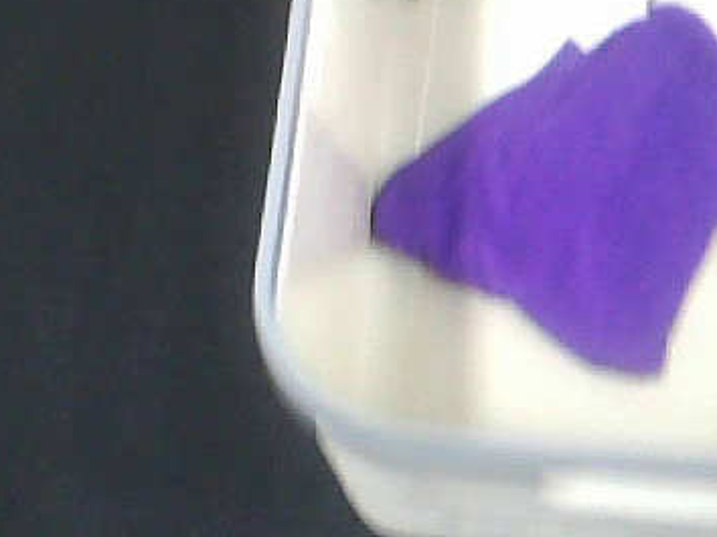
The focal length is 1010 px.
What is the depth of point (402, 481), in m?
0.300
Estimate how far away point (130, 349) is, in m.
0.490
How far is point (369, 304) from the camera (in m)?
0.472
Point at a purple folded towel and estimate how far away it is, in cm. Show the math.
Location: (588, 185)
Opposite edges: (508, 298), (686, 8)
Size in pixels = √((686 - 508)² + (298 - 8)²) = 340 px
Actual size ≈ 16.6 cm
Distance from the camera = focal length × actual size / size in pixels = 1010 × 16.6 / 340 = 49.3 cm
